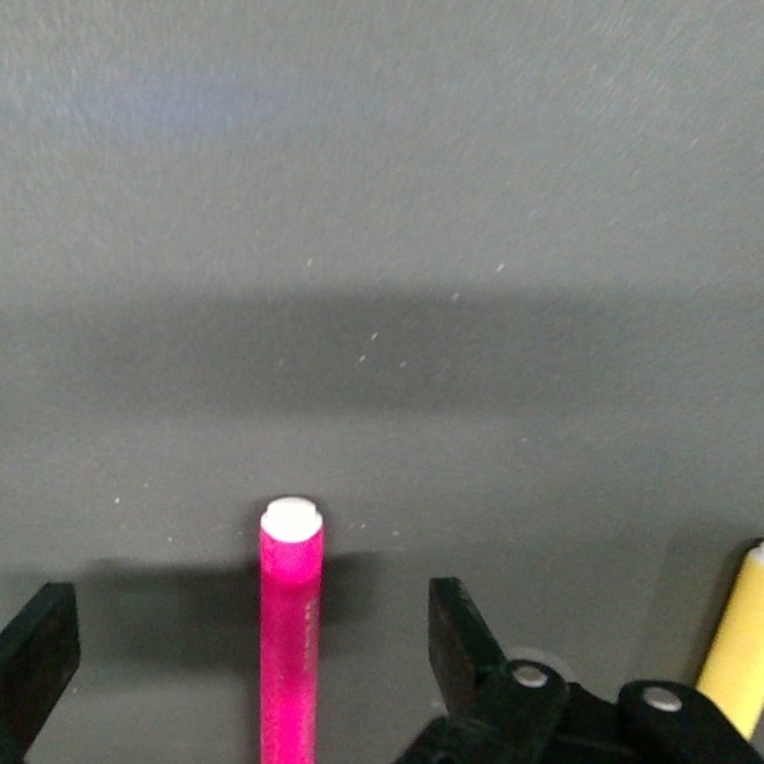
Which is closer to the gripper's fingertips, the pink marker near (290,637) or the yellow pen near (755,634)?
The pink marker.
